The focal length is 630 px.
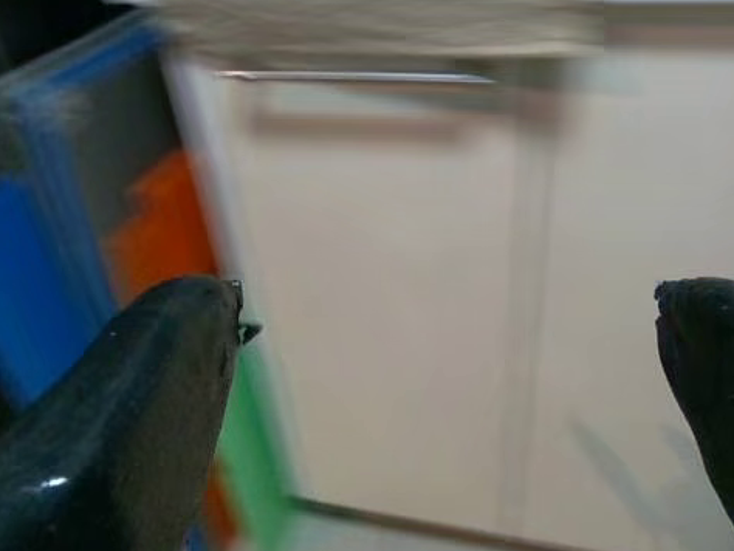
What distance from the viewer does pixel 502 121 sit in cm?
46.7

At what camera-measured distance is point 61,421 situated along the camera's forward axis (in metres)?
0.064

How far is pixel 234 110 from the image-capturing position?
1.694 ft

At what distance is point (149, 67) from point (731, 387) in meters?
0.582

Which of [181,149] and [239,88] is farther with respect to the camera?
[181,149]

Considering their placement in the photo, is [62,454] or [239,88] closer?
[62,454]

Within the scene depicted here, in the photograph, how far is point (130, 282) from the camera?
592 millimetres

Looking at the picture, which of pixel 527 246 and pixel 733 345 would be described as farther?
pixel 527 246

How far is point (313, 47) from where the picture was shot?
45.0 cm

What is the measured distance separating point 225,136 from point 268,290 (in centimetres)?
16.8

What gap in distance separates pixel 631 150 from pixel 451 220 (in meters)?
0.156

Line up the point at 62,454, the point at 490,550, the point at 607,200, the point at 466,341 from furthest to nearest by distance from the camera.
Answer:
the point at 490,550 > the point at 466,341 > the point at 607,200 > the point at 62,454

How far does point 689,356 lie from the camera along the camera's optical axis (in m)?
0.090

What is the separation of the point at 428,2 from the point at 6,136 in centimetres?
33.5

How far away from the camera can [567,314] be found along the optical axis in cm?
56.1

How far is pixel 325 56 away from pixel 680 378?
1.337ft

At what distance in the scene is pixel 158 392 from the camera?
0.232ft

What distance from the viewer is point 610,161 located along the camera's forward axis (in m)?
0.463

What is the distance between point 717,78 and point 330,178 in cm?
30.5

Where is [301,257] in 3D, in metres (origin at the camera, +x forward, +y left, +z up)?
(0.600, 0.062, 0.018)

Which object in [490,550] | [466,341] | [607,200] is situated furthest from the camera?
[490,550]

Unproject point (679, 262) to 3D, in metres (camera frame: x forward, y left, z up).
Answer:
(0.498, -0.255, 0.011)

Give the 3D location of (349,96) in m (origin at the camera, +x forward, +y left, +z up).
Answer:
(0.478, 0.014, 0.138)
